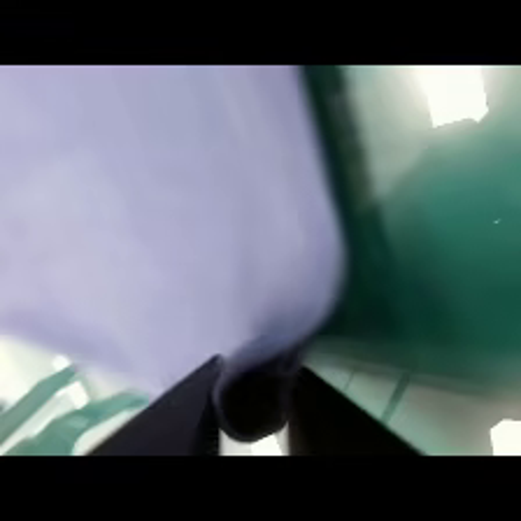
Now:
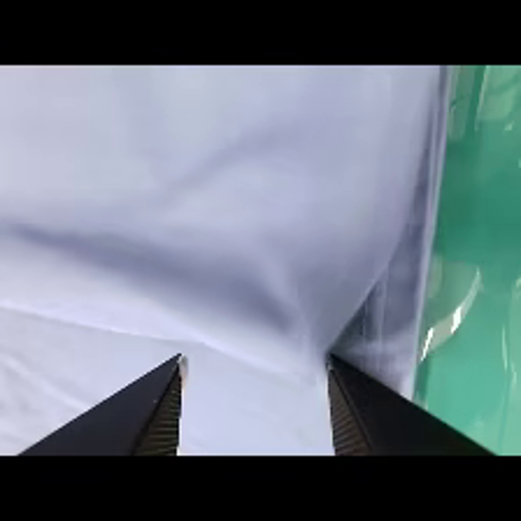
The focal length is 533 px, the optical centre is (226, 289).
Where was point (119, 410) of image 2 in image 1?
on the gripper
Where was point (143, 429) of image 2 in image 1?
on the gripper
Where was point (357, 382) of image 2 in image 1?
on the gripper
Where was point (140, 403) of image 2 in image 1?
on the gripper
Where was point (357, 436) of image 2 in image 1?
on the gripper
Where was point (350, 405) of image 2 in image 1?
on the gripper
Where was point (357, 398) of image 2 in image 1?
on the gripper
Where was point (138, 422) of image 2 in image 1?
on the gripper
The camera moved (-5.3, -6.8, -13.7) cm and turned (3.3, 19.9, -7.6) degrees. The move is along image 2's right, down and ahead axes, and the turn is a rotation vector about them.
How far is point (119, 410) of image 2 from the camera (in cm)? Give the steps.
Match in image 1: it moves with the camera, so can't triangulate
Estimated depth ≈ 12.5 cm
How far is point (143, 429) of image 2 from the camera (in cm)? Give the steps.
Match in image 1: it moves with the camera, so can't triangulate
Estimated depth ≈ 12.4 cm
